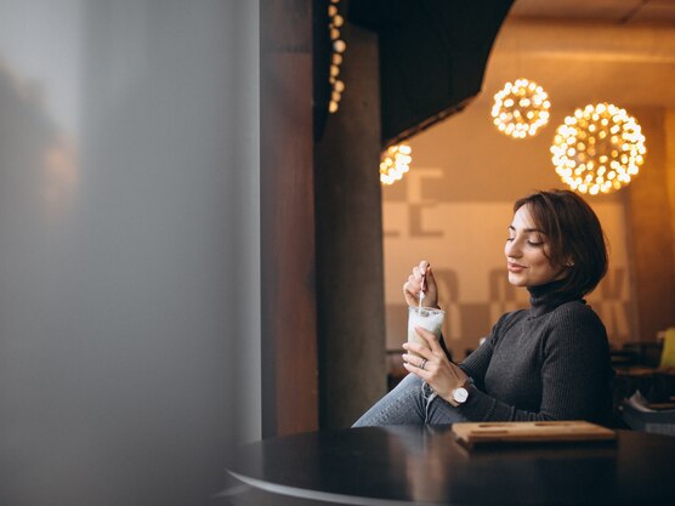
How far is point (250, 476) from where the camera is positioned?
90cm

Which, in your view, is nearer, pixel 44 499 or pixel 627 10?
pixel 44 499

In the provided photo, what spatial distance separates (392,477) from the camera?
0.86 meters

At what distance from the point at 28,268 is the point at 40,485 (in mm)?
612

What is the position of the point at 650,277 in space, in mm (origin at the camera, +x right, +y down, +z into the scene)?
(4084, 317, 9442)

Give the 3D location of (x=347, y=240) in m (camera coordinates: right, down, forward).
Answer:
(0.05, -0.06, 3.80)

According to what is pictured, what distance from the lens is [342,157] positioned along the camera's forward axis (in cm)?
383

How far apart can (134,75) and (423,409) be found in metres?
1.37

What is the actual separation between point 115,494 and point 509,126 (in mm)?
4352

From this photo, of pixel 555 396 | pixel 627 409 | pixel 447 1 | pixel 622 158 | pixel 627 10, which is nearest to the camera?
pixel 555 396

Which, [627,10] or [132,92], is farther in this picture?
[627,10]

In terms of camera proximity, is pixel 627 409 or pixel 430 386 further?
pixel 627 409

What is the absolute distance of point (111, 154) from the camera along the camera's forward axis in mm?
2163

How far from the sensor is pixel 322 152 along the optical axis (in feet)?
12.5

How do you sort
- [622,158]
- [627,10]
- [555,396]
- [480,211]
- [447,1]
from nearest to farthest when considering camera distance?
[555,396]
[447,1]
[622,158]
[627,10]
[480,211]

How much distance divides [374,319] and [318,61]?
1.62m

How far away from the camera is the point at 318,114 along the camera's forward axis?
2.84 m

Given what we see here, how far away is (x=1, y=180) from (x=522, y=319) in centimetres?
150

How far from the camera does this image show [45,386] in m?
2.05

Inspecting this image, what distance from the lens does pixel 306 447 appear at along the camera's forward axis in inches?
43.9

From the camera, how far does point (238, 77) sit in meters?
2.28

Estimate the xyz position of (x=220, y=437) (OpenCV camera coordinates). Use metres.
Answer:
(-0.35, 0.56, 2.17)

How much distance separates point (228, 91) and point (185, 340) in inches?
31.0
